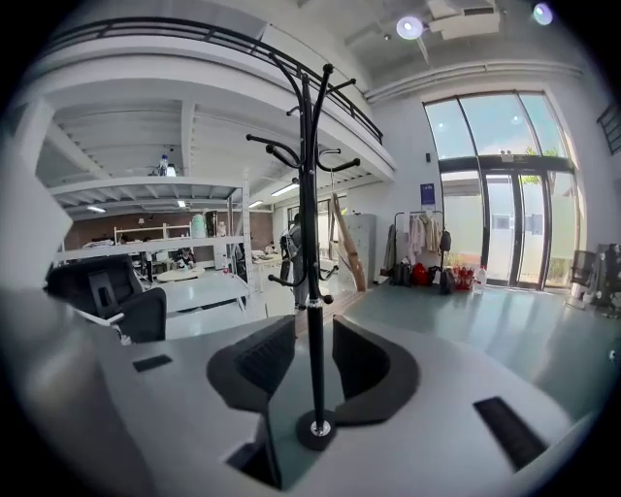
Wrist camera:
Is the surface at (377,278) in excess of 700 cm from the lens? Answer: no
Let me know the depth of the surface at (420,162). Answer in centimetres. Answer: 253.4
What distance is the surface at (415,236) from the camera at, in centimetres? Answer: 263.2
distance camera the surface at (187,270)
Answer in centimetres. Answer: 263.1
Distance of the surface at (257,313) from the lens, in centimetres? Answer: 115.2
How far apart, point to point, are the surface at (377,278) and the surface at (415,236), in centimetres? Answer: 147.3
